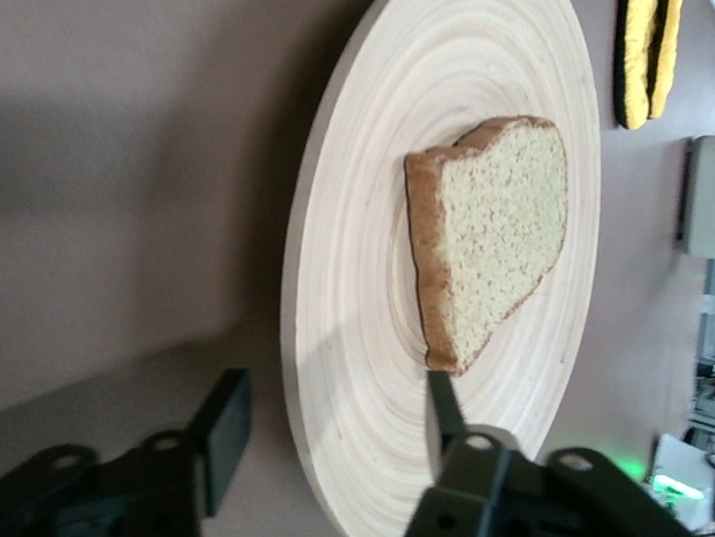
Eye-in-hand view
The Euclidean distance from the gripper fingertips to the plate at (x=471, y=39) is 7 inches.
